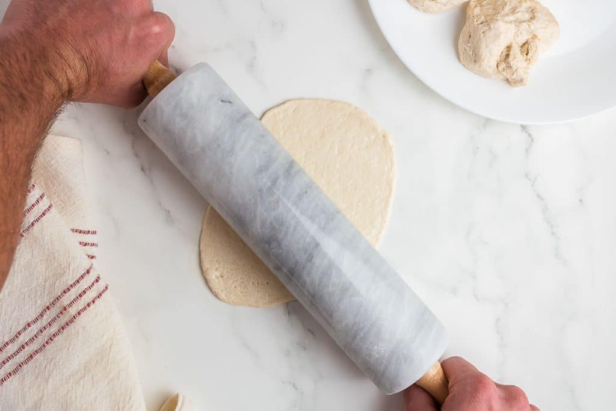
What's the 3D distance the beige dough at (331, 168) to the rolling pin at (293, 229)? (Unit: cm)
7.8 cm.
What's the range from the camera to the beige dough at (331, 168)? (Unit: cm)
60.3 cm.
how far away is the rolling pin at (293, 229) from the camera in this shot
(Unit: cm)
54.6 cm.
If I drew a straight line from the surface at (562, 68) to the surface at (601, 60), how long would it be? (Unit: cm)
3.0 cm.
Please give distance of the surface at (578, 157) from the surface at (245, 91). (Unit: cm)
26.3 cm.
What is the distance between the camera and the surface at (601, 60)? (Unit: cm)
61.5 cm.
What is the distance between the camera and the surface at (245, 91)? (Unit: cm)
62.1 cm.
Can you tell how far the surface at (562, 68) is from the camera? (Unit: cm)
61.6 cm.
